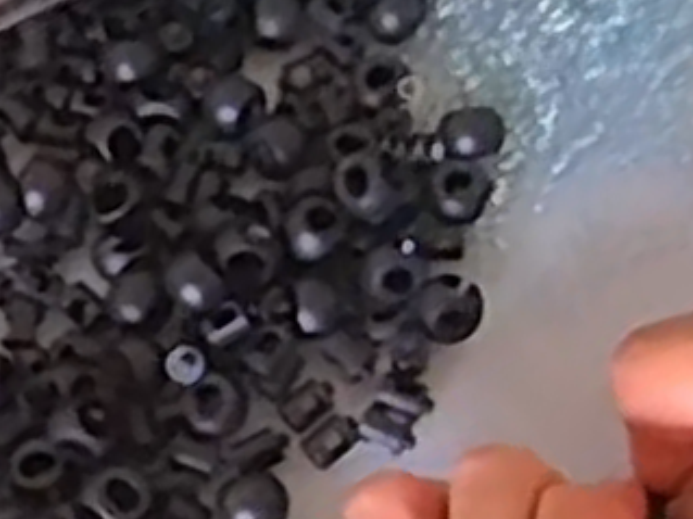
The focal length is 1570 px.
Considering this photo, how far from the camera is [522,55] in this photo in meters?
0.433

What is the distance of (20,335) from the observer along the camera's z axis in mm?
410

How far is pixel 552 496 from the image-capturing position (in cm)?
34.0

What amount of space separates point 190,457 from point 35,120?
10.7 centimetres

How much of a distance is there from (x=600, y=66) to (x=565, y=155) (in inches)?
1.12

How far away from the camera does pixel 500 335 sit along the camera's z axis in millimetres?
410

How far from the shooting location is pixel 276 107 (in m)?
0.436

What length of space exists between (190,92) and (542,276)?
0.354 ft

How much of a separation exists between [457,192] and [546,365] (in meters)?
0.052

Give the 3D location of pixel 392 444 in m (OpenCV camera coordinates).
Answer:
(0.011, 0.046, 0.392)

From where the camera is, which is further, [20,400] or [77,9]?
[77,9]

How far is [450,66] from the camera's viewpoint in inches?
17.44

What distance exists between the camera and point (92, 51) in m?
0.443

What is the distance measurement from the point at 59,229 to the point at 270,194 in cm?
5.7

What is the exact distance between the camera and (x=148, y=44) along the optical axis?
0.441 meters

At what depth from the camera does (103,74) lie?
441mm

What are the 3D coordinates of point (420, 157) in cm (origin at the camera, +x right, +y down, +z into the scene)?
(2.0, -2.7, 42.0)

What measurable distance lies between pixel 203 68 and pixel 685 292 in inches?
5.66

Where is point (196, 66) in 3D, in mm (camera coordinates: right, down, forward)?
(-41, -53, 438)
